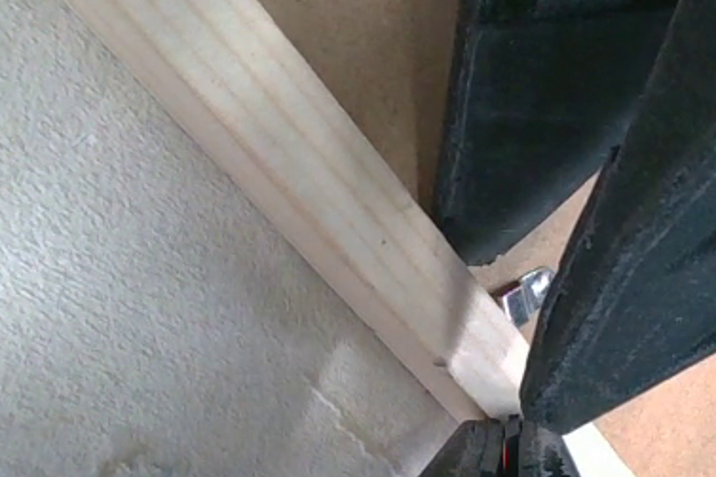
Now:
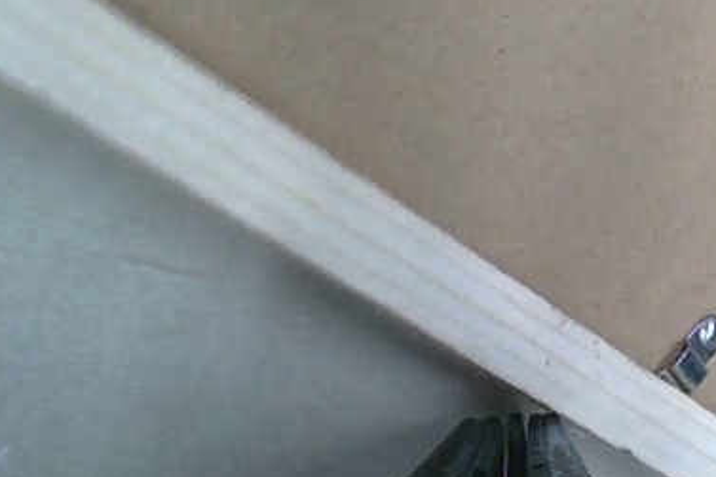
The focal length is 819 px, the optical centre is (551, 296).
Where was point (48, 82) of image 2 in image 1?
out of view
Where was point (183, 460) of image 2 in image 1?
[250, 202]
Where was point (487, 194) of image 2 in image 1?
hidden
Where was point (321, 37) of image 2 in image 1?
out of view
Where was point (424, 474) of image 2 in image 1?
on the gripper
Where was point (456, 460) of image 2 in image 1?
on the gripper
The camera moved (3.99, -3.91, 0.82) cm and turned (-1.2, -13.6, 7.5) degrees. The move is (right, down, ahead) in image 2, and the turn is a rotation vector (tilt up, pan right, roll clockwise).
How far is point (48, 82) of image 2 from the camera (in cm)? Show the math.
Same point in image 1: out of view, so can't triangulate
Depth by eye ≈ 11.2 cm
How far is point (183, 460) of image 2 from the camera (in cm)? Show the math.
Same point in image 1: (250, 202)
Lens distortion: small
Corrected for the turn = (250, 202) rotated by (1.2, 13.6, -7.5) degrees = (446, 216)
Shift in x = 446 - 183 = 263 px
Pixels from centre = 446 - 551 = -105 px
Depth = (focal length × move right - pixels from centre × move ahead) / shift = (819 × 3.99 - (-105) × 0.82) / 263 = (3267.81 - (-86.1)) / 263 = 3353.91 / 263 = 12.8 cm
